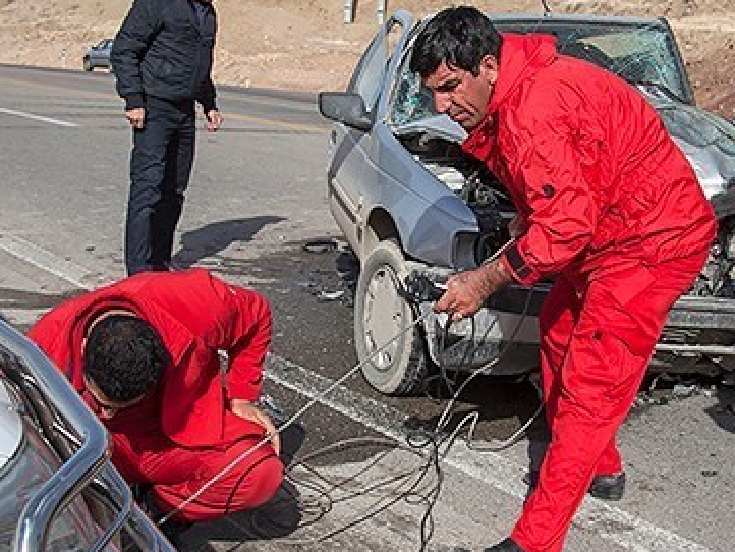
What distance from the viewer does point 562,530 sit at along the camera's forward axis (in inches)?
152

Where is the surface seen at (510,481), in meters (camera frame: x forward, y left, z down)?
(4.84, -0.56, 0.81)

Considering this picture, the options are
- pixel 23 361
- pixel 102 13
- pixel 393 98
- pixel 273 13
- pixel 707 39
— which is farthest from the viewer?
pixel 102 13

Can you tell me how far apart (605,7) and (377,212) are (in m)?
30.4

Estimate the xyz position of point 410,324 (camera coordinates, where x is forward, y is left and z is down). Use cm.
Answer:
(547, -19, 22)

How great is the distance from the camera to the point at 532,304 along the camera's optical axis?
507 centimetres

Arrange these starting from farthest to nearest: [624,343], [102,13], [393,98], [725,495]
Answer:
[102,13], [393,98], [725,495], [624,343]

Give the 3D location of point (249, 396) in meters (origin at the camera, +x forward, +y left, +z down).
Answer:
(4.11, 0.39, 0.40)

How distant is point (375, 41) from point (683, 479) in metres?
3.78

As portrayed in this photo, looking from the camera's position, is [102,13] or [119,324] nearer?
[119,324]

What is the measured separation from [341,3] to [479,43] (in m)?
47.0

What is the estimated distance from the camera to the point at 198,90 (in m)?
7.67

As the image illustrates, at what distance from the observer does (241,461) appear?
385 centimetres

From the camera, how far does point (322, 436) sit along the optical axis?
523cm

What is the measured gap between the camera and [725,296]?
216 inches

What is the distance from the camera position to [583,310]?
4.05 m

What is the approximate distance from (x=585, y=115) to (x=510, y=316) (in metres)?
1.43

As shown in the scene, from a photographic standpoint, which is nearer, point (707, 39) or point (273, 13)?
point (707, 39)

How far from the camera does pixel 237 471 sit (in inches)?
151

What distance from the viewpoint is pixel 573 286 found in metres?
4.36

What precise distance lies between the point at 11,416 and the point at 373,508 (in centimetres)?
237

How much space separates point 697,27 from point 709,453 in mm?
26135
